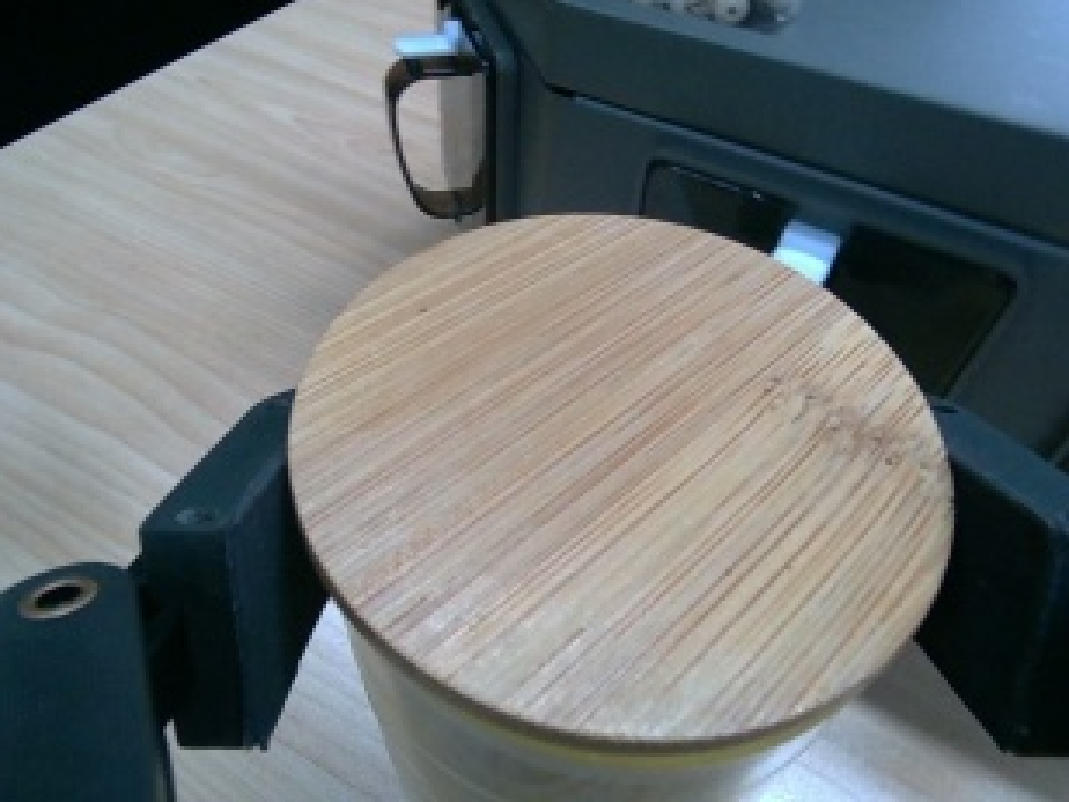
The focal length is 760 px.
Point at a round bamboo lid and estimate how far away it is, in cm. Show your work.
Pixel: (619, 473)
Edges: (301, 513), (953, 499)
Span in pixels = √((953 - 301)² + (513 - 499)²) = 652 px
True span ≈ 5.3 cm
Depth = focal length · true span / span in pixels = 760 · 5.3 / 652 = 6.2 cm
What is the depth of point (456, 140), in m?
0.268
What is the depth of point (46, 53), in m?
1.034
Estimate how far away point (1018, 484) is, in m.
0.067
